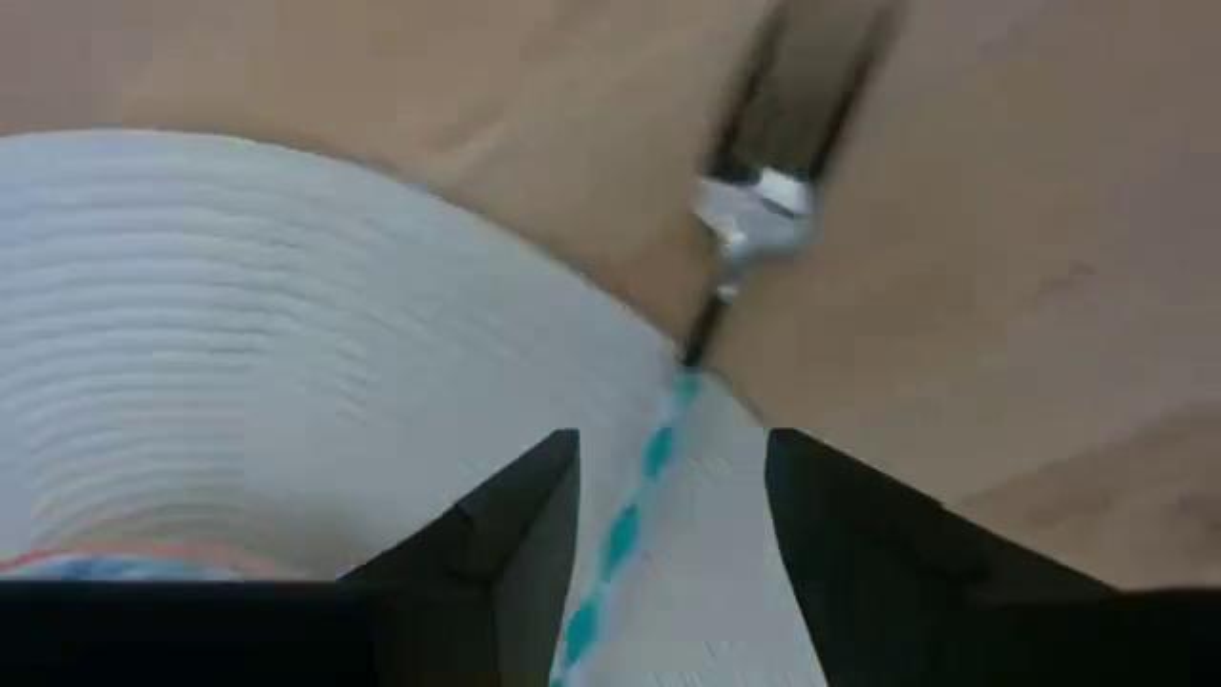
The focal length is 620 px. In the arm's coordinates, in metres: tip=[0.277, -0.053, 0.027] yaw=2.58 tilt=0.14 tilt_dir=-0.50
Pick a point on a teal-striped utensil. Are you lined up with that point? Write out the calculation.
Teal-striped utensil: pixel (649, 476)
Where the gripper would land: (680, 382)
Gap right in the image ≈ -0.006 m
Gap up in the image ≈ -0.024 m
Image right, in the arm's axes = (cos(yaw), sin(yaw)) = (cos(2.58), sin(2.58)) = (-0.846, 0.533)
Image up, in the arm's axes = (-sin(yaw), cos(yaw)) = (-0.533, -0.846)
Move = gap right × image right + gap up × image up = -0.006 × (-0.846, 0.533) + (-0.024) × (-0.533, -0.846) = (0.018, 0.017) m
New position = tip + move = (0.277, -0.053) + (0.018, 0.017) = (0.295, -0.036) m
Distance to move = √(0.018² + 0.017²) = 0.025 m
Lined up (within 0.02 m)? 0.025 ≥ 0.02, so no
